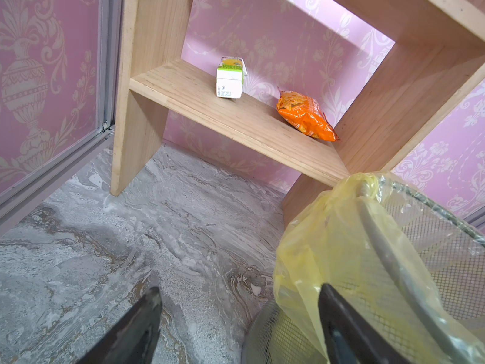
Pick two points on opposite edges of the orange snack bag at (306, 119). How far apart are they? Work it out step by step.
Physical span ≈ 6.6 cm
Edge pixels: (299, 130), (318, 103)
Span in the image = sqrt((318 - 299)^2 + (130 - 103)^2) = 33 px
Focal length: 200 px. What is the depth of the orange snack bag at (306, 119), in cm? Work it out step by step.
Depth = focal length * physical span / span in the image = 200 * 6.6 / 33 = 40.0 cm
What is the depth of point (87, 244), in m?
0.307
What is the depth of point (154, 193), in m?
0.427
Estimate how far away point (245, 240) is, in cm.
44.4
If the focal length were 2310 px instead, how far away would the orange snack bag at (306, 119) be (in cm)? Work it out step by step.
Depth = focal length * physical span / span in the image = 2310 * 6.6 / 33 = 462.0 cm
